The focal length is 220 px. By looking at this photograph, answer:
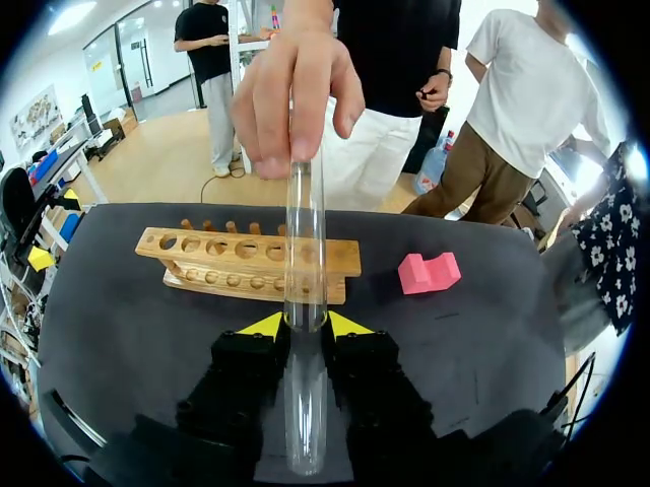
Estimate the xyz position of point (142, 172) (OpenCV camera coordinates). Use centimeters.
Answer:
(-171.8, -64.7, 160.3)

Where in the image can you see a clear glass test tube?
(304,233)

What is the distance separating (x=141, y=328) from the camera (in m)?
0.199

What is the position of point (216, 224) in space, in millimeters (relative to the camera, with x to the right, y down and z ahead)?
(-149, -19, 312)

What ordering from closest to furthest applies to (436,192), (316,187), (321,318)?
(321,318), (316,187), (436,192)

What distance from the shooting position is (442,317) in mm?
241

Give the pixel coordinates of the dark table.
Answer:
[133,325]

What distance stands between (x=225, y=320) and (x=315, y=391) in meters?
0.176

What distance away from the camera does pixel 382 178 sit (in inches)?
28.06

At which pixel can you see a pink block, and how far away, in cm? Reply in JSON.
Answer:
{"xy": [426, 273], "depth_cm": 24.1}

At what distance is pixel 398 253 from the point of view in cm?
30.2

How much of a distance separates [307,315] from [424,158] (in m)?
1.871

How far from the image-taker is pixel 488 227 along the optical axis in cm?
35.4

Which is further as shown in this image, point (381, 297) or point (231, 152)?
point (231, 152)

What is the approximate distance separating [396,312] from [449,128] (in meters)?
2.101

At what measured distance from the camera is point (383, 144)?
0.607 meters

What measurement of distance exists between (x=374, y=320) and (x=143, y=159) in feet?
8.741

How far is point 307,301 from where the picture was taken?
99mm

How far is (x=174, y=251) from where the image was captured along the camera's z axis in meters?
0.183

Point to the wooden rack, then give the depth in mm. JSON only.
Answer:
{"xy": [223, 255], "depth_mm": 184}

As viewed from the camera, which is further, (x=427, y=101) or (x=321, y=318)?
(x=427, y=101)
